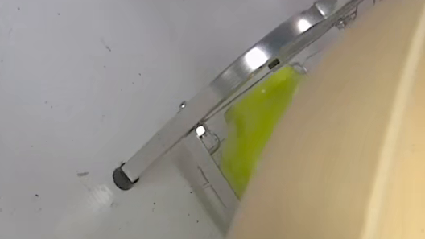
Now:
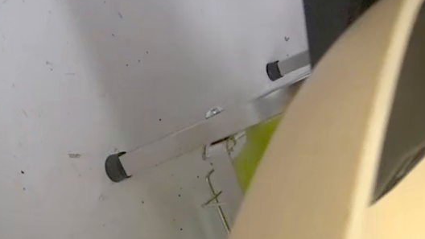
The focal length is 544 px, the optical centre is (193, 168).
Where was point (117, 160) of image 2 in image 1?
[120, 171]
